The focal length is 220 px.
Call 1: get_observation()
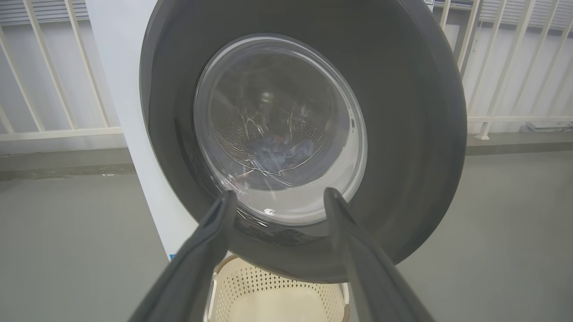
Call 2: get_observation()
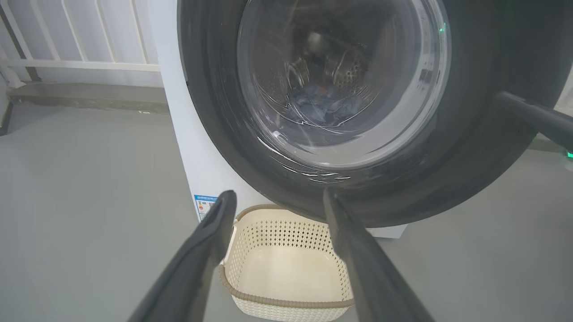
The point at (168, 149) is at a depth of 34.6 inches.
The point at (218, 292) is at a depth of 18.4 inches.
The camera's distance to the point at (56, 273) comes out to 18.4 inches.
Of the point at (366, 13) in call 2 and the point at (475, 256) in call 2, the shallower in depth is the point at (366, 13) in call 2.
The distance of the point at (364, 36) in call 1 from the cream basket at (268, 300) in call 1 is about 24.2 inches.
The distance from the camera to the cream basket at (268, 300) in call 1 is 21.9 inches.
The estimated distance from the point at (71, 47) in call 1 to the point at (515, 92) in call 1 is 93.4 inches.
